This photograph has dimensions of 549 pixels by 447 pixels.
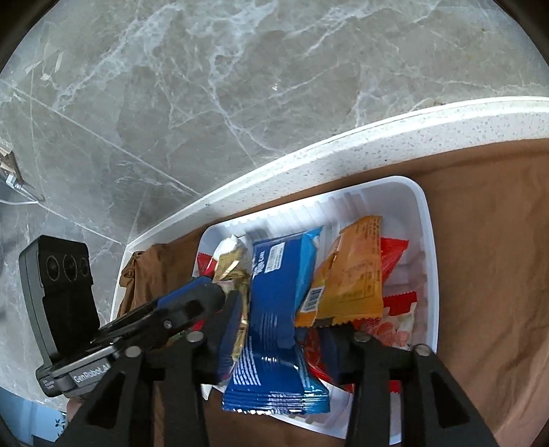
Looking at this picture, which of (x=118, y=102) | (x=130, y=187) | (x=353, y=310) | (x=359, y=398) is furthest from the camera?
(x=130, y=187)

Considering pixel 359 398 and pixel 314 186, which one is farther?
pixel 314 186

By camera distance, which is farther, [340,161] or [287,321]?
[340,161]

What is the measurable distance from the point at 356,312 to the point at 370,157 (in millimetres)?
132

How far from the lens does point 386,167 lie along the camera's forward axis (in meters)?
0.17

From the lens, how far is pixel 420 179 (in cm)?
15.3

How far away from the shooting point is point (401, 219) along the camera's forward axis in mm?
153

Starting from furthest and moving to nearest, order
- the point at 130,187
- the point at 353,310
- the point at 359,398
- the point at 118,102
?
the point at 130,187
the point at 118,102
the point at 353,310
the point at 359,398

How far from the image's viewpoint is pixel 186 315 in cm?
11.0

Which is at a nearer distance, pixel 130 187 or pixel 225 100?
pixel 225 100

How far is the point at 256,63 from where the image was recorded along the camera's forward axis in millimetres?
116

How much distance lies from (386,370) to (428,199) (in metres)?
0.15

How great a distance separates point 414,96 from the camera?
0.373 feet

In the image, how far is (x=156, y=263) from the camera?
1.367 ft

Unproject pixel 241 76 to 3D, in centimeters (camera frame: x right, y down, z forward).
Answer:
(-2.4, -10.5, 12.6)

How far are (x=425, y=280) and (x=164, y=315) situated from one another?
15.9 cm

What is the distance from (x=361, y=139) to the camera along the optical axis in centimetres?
15.3

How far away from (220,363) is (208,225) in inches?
10.58

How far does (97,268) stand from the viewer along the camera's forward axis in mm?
457

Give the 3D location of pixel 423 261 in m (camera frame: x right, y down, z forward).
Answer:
(0.097, 0.023, 0.114)

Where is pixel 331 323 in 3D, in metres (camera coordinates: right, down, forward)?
(0.025, 0.043, 0.084)

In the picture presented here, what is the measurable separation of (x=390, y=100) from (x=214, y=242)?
0.26 metres

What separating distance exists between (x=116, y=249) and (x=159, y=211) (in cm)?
35.6
